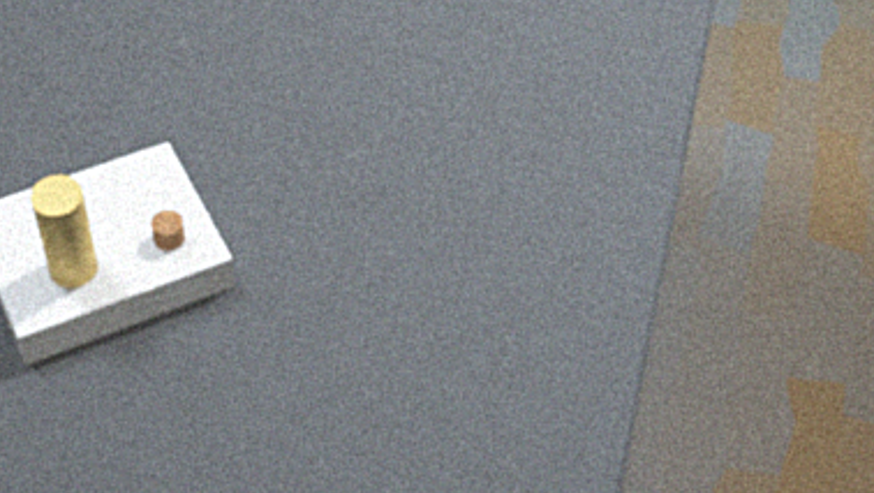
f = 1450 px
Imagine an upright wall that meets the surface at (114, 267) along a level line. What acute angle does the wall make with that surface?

90 degrees

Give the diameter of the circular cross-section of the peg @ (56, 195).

0.017 meters

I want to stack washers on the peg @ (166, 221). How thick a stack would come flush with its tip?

0.009 meters

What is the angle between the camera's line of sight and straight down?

39 degrees

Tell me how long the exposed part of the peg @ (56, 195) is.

0.039 meters

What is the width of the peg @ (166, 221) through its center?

0.012 meters

